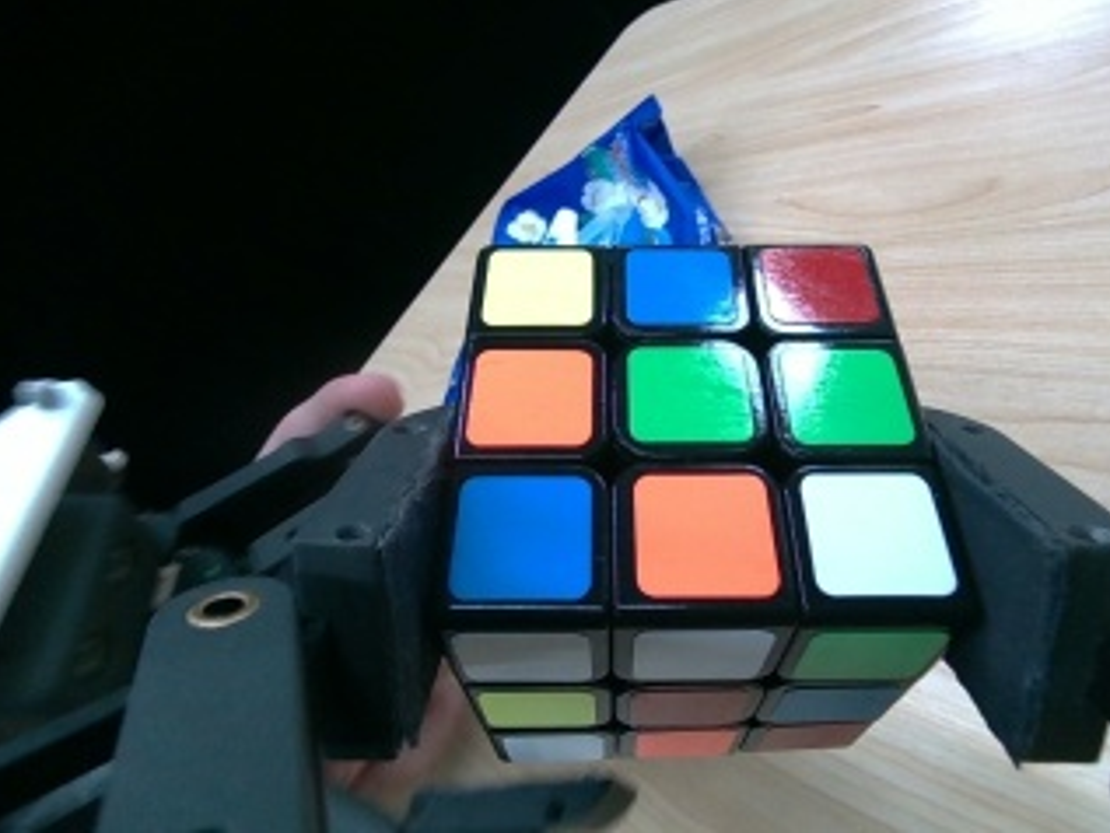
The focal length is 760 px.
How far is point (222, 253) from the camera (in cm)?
75.9
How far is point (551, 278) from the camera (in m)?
0.110
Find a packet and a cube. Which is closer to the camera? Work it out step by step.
Packet: pixel (614, 194), depth ≈ 37.8 cm
Cube: pixel (691, 502), depth ≈ 8.5 cm
Depths: 8.5 < 37.8
Answer: cube
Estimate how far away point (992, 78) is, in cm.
31.1
